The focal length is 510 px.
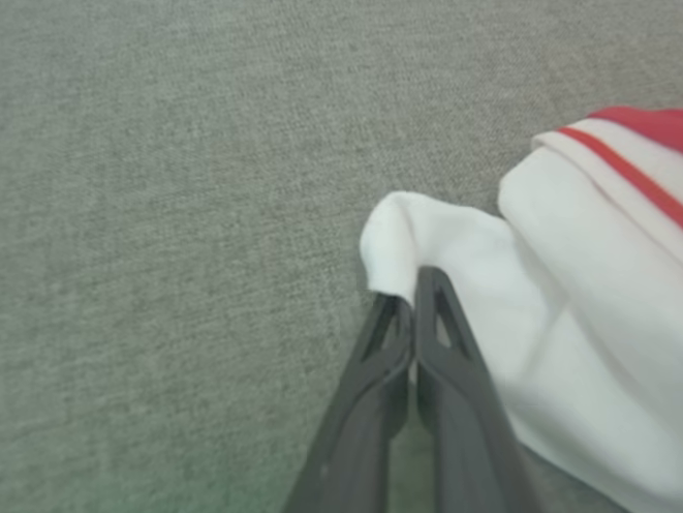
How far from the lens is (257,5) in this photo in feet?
0.535

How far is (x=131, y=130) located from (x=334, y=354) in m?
0.080

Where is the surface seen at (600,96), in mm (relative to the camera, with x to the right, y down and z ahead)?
(74, -46, 135)

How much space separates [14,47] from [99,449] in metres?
0.127

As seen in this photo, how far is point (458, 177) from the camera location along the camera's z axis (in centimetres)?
12.1

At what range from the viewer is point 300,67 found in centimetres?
14.5

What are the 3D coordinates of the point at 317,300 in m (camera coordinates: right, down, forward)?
(-0.005, 0.009, 0.106)

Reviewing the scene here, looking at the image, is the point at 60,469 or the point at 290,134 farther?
the point at 290,134

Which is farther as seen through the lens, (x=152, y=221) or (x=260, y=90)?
(x=260, y=90)

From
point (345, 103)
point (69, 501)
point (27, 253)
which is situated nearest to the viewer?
point (69, 501)

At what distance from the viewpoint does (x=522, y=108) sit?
13.3 centimetres

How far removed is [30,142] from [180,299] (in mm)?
63

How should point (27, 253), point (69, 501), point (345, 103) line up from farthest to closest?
point (345, 103)
point (27, 253)
point (69, 501)

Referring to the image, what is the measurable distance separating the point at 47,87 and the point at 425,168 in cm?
10.6

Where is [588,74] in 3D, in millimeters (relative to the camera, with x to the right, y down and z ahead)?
(73, -54, 140)

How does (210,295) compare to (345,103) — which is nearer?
(210,295)

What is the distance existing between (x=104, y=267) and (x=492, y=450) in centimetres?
9.0

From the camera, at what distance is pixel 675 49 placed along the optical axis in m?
0.147

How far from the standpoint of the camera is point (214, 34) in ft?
0.510

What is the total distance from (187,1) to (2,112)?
64 millimetres

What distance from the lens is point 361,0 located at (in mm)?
164

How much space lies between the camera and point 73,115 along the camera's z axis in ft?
0.454

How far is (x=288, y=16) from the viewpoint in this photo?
15.9cm
